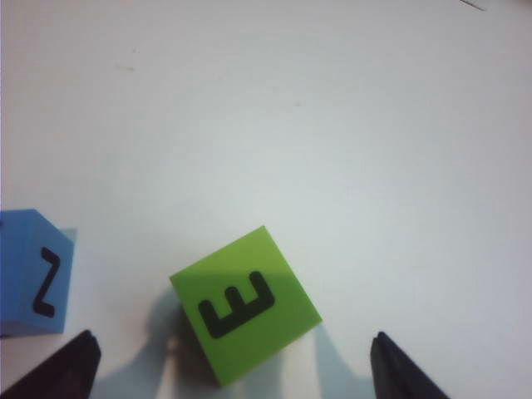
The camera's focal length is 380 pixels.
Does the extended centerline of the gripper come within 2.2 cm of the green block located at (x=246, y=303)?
No.

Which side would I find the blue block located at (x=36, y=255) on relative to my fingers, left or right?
left

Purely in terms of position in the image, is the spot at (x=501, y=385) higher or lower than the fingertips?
Lower.

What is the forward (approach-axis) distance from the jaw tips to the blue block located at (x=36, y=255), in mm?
72

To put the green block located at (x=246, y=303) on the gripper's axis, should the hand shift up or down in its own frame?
down

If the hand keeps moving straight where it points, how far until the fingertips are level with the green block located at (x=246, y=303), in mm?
55

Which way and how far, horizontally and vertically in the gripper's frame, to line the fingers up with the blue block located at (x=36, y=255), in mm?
left 101; down 33

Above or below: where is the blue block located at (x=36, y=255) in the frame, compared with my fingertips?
Above.

